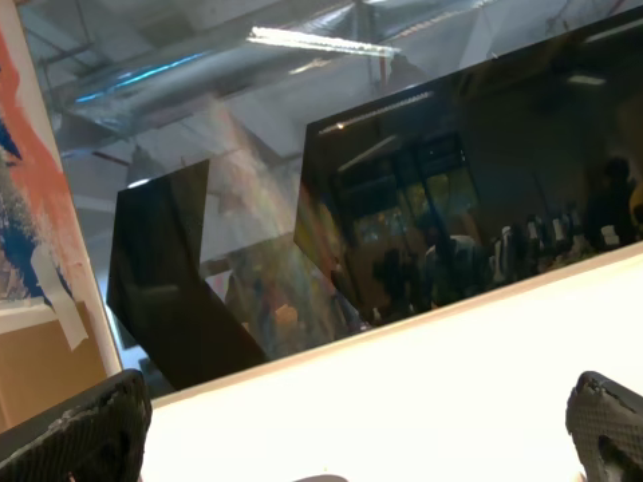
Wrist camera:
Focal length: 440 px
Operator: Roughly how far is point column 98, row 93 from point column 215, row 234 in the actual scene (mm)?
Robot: 376
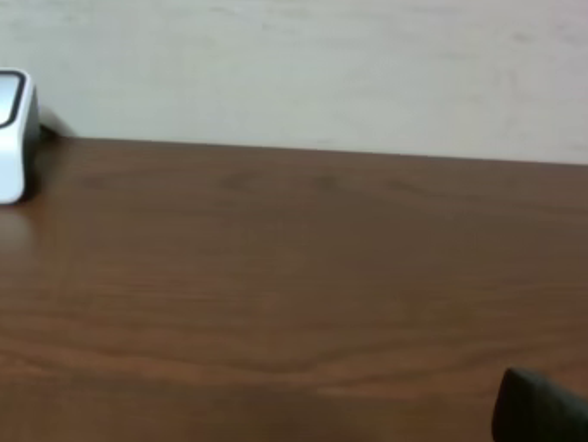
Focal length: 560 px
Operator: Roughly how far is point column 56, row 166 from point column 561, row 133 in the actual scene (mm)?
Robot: 511
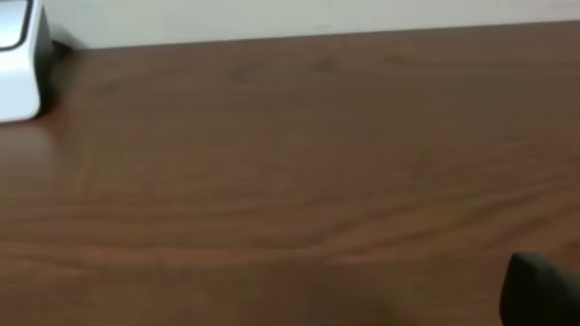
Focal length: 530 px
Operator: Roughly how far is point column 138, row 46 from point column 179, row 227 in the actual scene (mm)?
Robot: 317
